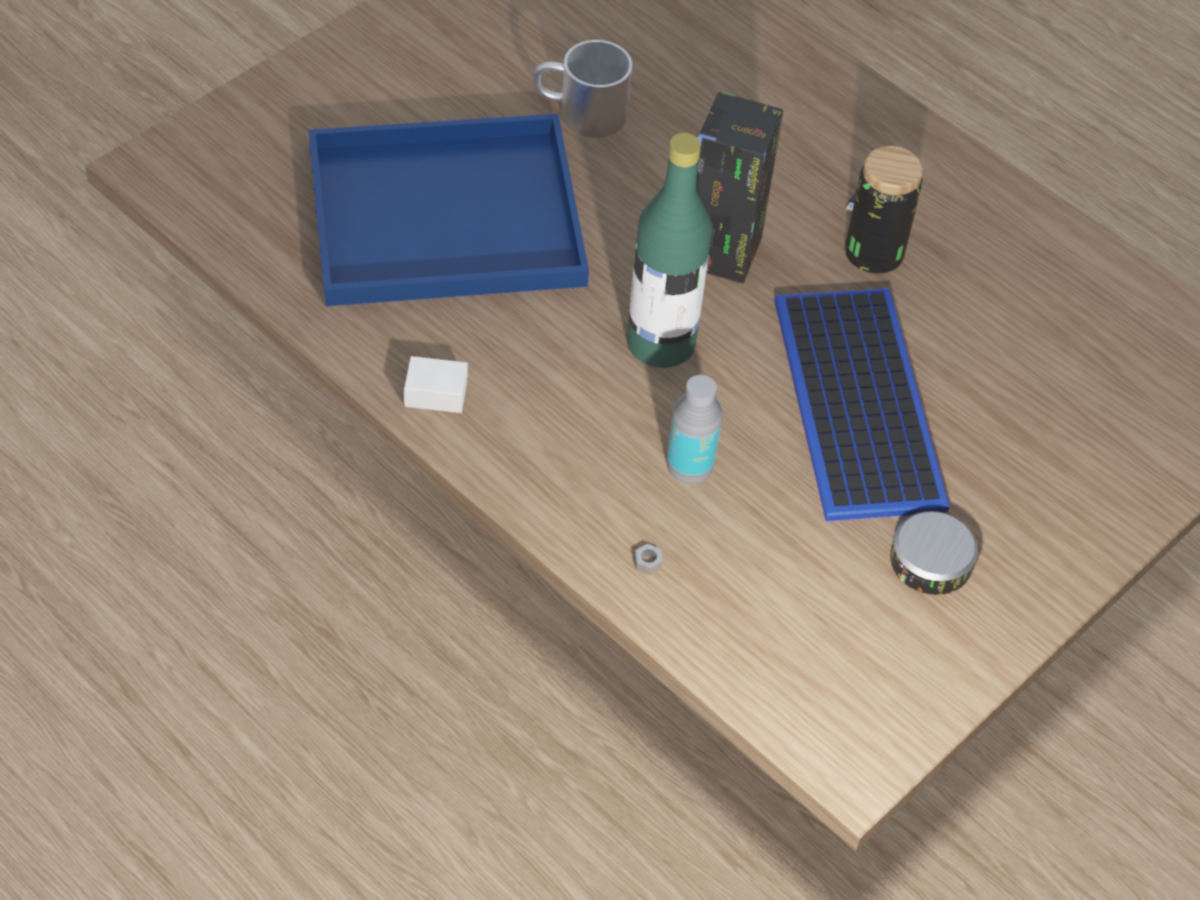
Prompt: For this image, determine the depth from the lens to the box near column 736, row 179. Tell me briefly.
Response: 2.34 metres, roughly.

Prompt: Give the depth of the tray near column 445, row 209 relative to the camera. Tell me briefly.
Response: 2.50 metres from the camera.

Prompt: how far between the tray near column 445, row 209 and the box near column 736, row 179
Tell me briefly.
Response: It comes to 0.36 metres.

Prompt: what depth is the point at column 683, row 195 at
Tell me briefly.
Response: Estimated at 2.20 metres.

